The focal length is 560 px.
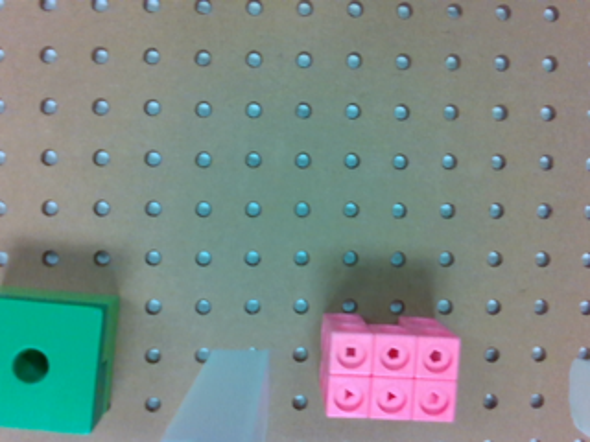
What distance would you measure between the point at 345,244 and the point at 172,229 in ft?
0.29

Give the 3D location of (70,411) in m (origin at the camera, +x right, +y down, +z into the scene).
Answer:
(-0.104, 0.088, 0.262)

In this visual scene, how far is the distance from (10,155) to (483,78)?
0.24 m

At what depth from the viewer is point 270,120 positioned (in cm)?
28.8

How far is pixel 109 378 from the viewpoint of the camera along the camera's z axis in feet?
0.94

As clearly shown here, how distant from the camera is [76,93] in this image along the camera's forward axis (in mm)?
284

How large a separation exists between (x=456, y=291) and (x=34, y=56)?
24.5 centimetres

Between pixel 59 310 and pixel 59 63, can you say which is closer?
pixel 59 310

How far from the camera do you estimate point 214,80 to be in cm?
28.6

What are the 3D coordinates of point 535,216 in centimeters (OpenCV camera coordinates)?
(12.5, -0.2, 29.8)

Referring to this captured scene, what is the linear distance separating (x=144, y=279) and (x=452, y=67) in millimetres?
192

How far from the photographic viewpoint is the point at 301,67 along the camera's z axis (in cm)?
28.8

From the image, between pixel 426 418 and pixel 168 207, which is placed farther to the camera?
pixel 168 207

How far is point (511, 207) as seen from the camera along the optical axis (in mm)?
297

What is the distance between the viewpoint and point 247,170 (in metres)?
0.29

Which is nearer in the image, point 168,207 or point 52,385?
point 52,385

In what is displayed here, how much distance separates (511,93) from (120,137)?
0.20 metres

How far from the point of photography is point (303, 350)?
297 mm

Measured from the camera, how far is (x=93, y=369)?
262 mm

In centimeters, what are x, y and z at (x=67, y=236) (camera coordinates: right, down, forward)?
(-11.6, 0.9, 28.8)

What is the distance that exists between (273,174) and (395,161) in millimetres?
64
